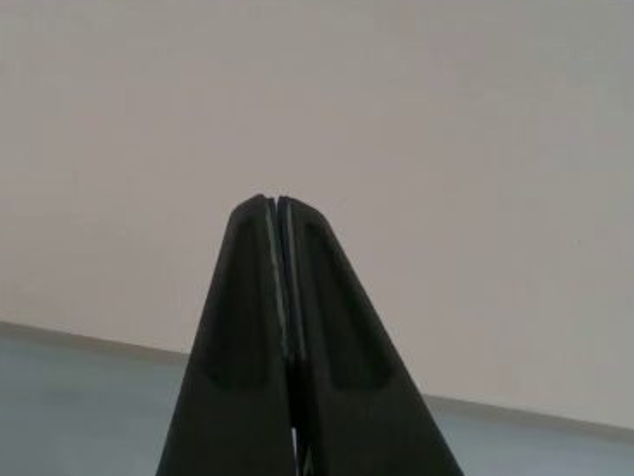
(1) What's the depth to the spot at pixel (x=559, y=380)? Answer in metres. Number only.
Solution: 0.369
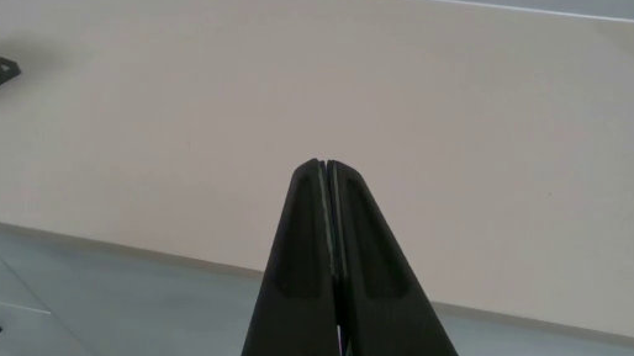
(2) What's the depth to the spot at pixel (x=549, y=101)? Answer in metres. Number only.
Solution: 0.544
